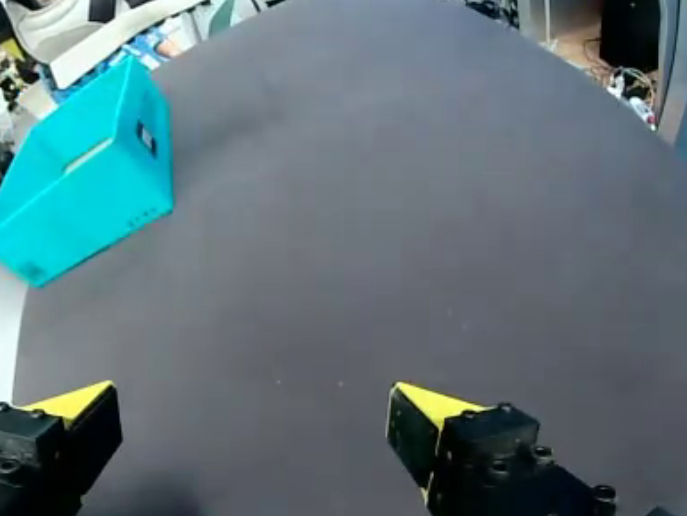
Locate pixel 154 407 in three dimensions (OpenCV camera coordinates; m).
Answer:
(-0.184, 0.156, 0.326)

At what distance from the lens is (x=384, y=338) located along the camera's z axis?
0.322 meters

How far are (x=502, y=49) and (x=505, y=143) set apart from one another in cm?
23.7

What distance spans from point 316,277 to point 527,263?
8.11 inches

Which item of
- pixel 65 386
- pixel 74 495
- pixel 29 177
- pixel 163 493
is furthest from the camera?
pixel 29 177

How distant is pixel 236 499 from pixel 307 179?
0.355m

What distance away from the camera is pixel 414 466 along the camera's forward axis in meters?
0.092

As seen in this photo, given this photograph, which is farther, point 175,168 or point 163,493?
point 175,168

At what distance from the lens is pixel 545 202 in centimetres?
35.2

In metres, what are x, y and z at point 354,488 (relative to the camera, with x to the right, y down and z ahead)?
(0.018, 0.178, 0.256)

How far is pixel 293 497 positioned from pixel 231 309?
0.198 m

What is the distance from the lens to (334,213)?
1.347 feet

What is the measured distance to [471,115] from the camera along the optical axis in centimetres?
44.3

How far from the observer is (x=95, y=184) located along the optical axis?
0.399 meters

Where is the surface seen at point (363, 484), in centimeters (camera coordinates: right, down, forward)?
(2.4, 17.4, 25.7)

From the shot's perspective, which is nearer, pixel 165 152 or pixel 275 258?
pixel 275 258

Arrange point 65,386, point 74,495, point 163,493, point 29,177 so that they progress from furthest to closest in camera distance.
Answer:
point 29,177 → point 65,386 → point 163,493 → point 74,495

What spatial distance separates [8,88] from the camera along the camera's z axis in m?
3.679

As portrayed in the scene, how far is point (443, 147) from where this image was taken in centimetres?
42.5

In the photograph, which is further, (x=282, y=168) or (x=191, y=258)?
(x=282, y=168)

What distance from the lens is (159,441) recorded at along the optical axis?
0.999 feet

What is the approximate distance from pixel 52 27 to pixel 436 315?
444 mm

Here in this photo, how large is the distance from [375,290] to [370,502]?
18.6cm
